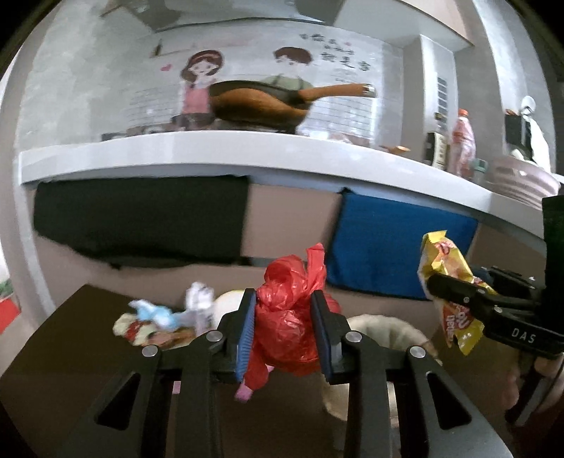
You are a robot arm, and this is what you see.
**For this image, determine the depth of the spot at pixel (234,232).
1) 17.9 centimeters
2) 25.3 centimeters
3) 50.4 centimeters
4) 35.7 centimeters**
4) 35.7 centimeters

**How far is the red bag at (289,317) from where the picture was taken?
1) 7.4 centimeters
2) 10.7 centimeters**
2) 10.7 centimeters

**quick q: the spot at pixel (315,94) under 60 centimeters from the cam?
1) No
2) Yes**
2) Yes

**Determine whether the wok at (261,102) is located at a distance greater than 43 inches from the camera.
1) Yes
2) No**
2) No

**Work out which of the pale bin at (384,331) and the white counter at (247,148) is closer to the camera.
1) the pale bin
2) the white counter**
2) the white counter

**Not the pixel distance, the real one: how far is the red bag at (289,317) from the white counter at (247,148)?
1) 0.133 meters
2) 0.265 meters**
2) 0.265 meters

